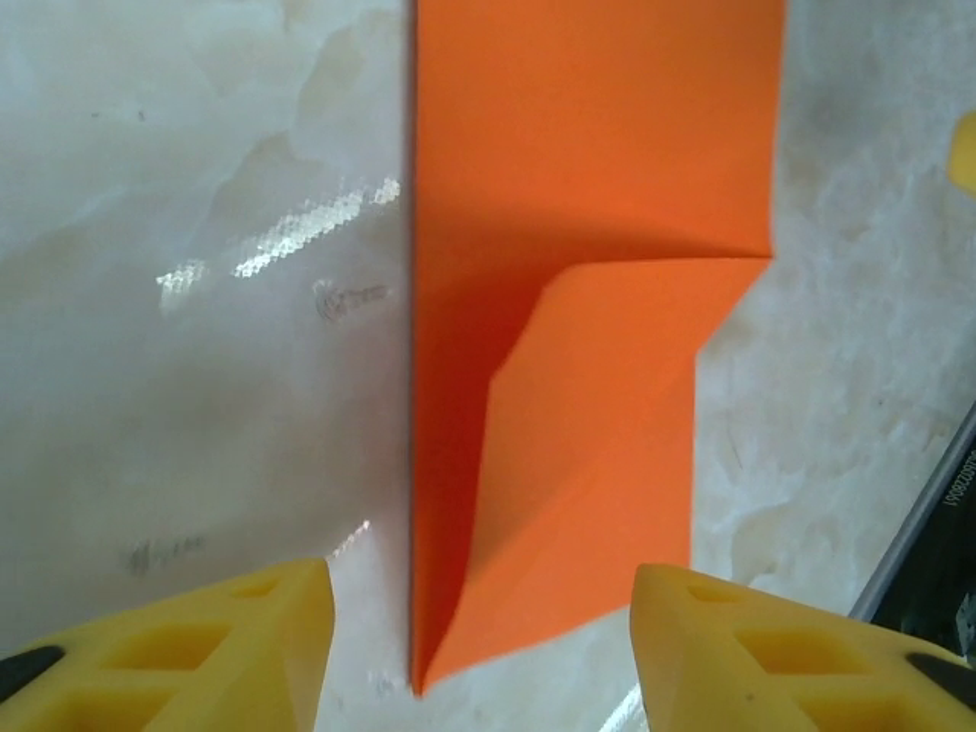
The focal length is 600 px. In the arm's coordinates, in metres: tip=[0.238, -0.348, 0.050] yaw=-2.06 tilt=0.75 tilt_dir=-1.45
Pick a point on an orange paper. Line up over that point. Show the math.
Orange paper: at (595, 136)
Where the gripper would land: (381, 534)
Gap right in the picture ≈ 0.054 m
Gap up in the picture ≈ 0.089 m
Picture right, in the arm's axes = (cos(yaw), sin(yaw)) = (cos(-2.06), sin(-2.06)) = (-0.470, -0.883)
Picture up, in the arm's axes = (-sin(yaw), cos(yaw)) = (0.883, -0.470)
Move = gap right · picture right + gap up · picture up = 0.054 · (-0.470, -0.883) + 0.089 · (0.883, -0.470) = (0.053, -0.090) m
Goal = tip + move = (0.238, -0.348) + (0.053, -0.090) = (0.291, -0.438) m
Distance to move = √(0.053² + (-0.090)²) = 0.104 m
Lined up before the move (within 0.02 m)? 0.104 ≥ 0.02, so no
